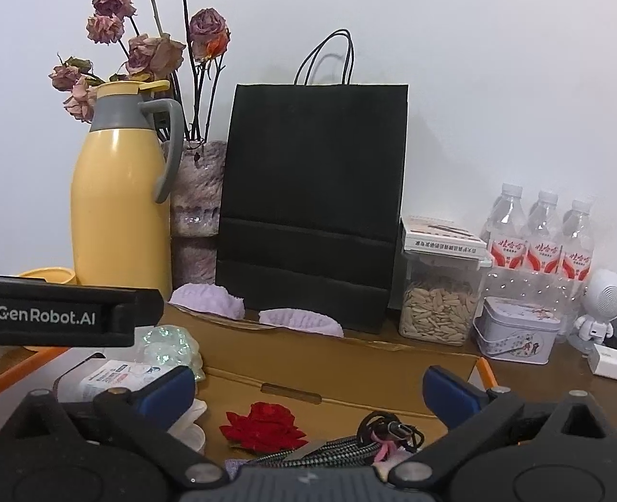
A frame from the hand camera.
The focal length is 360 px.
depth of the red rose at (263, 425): 22 cm
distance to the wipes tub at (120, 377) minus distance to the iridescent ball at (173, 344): -7 cm
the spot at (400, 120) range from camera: 40 cm
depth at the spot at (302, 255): 48 cm
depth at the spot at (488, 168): 49 cm
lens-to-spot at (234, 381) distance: 32 cm
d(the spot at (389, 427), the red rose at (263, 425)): 9 cm
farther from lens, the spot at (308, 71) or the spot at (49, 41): The spot at (49, 41)
